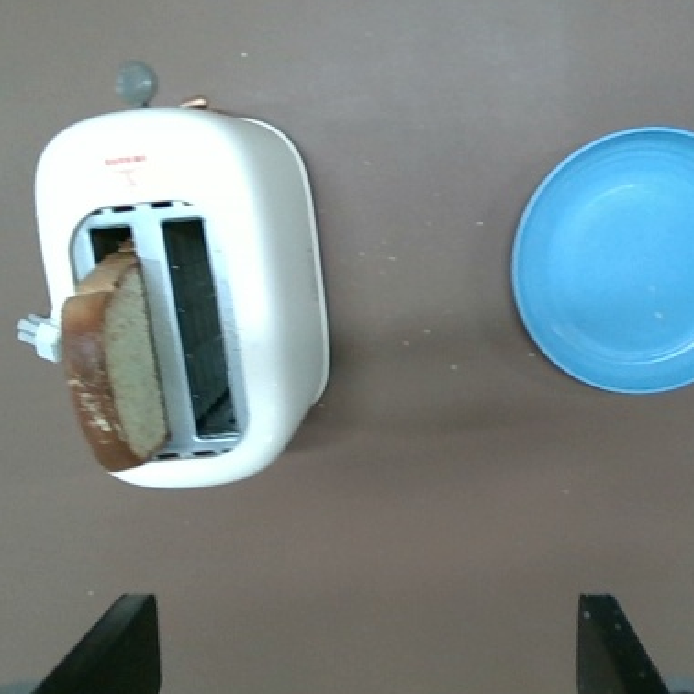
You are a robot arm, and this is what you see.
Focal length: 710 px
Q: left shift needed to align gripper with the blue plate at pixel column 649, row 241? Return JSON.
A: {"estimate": false}
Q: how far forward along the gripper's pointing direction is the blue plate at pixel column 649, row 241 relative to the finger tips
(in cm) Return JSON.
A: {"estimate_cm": 38.8}
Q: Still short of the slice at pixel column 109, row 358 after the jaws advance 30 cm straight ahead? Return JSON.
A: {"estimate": false}
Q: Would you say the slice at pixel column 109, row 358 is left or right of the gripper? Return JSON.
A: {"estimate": "left"}
